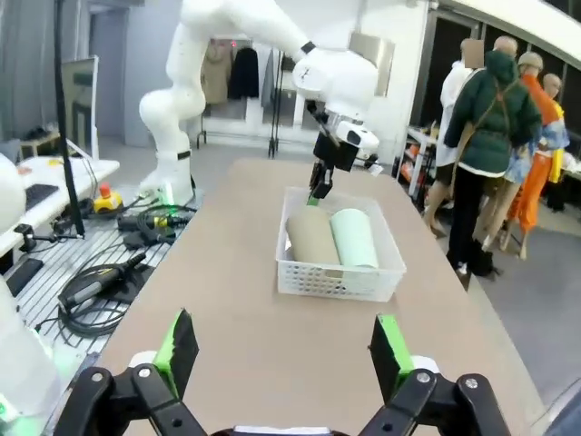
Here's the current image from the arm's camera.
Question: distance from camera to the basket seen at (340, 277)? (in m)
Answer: 0.51 m

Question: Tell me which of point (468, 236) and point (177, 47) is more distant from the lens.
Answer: point (468, 236)

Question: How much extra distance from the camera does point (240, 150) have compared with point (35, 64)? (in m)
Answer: 1.98 m

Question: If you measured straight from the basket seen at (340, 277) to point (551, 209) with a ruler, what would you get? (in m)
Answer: 5.02 m

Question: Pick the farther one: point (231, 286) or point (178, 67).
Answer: point (178, 67)

